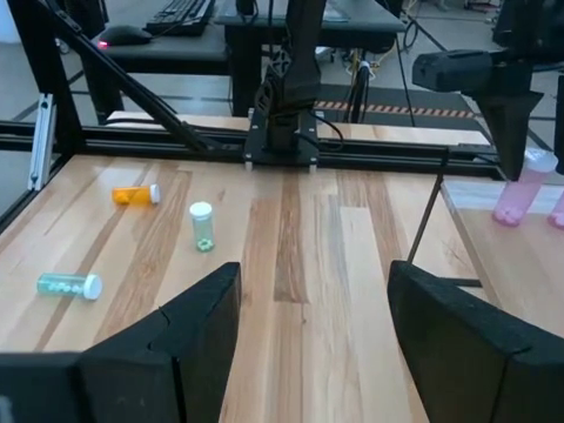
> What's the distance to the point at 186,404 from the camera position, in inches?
2.5in.
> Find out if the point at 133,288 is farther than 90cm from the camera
No.
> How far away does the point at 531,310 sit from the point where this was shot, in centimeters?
24.8cm.
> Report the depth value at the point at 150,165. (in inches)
25.2in.
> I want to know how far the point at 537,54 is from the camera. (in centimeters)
24.5cm.
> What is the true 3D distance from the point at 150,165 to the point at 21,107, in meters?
2.579m.
